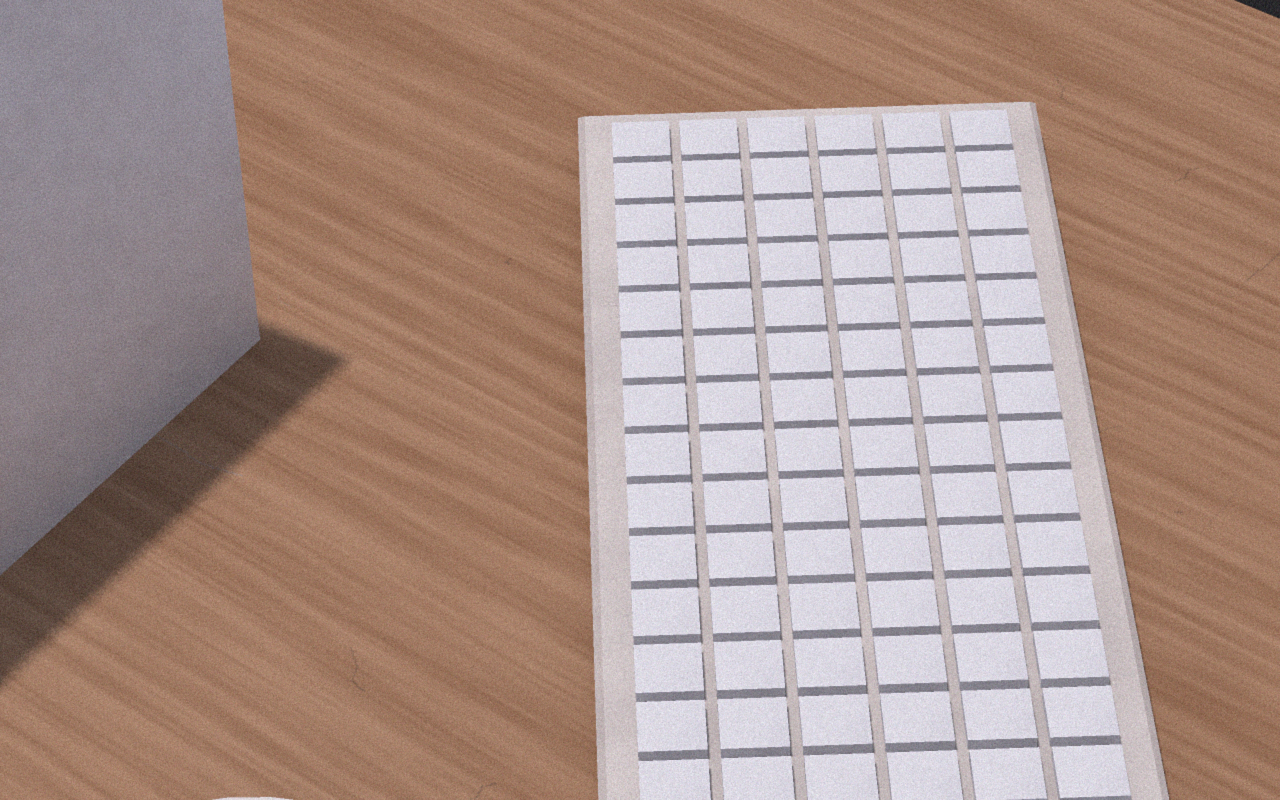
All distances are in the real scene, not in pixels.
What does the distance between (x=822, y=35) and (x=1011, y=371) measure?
0.18 metres

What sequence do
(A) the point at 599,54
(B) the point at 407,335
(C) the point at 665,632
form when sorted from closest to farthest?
(C) the point at 665,632 < (B) the point at 407,335 < (A) the point at 599,54

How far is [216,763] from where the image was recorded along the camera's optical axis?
86.0 centimetres

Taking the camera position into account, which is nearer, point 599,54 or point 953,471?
point 953,471

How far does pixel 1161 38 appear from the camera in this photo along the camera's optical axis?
3.537 feet

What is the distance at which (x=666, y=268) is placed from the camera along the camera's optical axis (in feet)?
3.19

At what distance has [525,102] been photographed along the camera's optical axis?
105.9cm

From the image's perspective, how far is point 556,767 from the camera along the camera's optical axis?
0.86 meters

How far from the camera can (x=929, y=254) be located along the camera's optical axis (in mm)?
975

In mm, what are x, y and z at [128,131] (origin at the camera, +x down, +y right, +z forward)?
(-66, -125, 892)

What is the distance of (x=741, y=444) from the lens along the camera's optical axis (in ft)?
3.01

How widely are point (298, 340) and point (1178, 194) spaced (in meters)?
0.25

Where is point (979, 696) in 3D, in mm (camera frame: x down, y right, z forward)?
(69, 79, 849)

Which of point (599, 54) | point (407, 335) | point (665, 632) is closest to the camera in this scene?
point (665, 632)

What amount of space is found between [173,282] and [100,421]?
0.132ft

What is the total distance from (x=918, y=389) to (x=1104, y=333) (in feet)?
0.22

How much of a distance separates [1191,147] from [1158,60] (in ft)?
0.14

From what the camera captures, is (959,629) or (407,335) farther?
(407,335)

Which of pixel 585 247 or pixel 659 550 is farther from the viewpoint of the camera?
pixel 585 247

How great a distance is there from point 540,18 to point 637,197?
4.57 inches

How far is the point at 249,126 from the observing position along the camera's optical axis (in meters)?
1.05

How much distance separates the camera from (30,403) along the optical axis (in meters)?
0.90

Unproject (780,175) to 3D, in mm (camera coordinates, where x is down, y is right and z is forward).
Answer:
(-62, 39, 1003)
